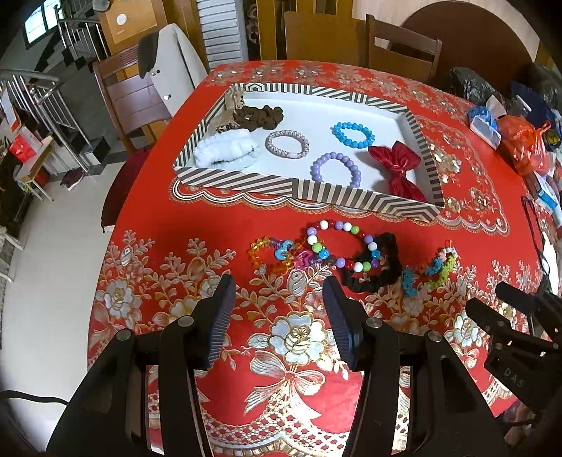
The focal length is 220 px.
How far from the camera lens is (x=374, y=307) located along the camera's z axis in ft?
0.613

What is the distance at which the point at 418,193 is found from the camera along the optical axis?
226 mm

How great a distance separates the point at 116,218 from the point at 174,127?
51.1cm

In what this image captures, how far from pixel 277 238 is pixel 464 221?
0.269 m

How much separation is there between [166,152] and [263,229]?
0.217m

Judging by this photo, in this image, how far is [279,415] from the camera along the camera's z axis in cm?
14.2

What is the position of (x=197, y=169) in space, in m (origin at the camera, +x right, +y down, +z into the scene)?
(-0.091, -0.068, 0.226)

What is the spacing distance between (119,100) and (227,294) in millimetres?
996

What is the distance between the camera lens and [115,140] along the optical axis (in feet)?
5.136

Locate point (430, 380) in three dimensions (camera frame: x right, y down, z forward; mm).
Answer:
(49, 49, 44)

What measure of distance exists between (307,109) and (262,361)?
368 mm

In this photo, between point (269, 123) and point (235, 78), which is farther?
point (235, 78)

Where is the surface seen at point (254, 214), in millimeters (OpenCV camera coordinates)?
(-27, -18, 238)

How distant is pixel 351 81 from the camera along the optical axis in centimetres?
40.6

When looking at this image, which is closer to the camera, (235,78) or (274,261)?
(274,261)

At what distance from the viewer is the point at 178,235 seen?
0.229 meters

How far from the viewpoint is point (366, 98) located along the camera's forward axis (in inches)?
12.03

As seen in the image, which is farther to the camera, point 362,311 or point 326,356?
point 326,356

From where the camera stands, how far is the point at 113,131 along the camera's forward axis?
5.032ft

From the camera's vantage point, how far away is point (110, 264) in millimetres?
212

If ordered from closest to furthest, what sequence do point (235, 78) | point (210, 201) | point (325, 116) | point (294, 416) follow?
point (294, 416) → point (210, 201) → point (325, 116) → point (235, 78)

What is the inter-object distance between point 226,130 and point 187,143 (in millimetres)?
54

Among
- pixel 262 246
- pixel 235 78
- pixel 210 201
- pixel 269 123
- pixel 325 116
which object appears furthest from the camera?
pixel 235 78
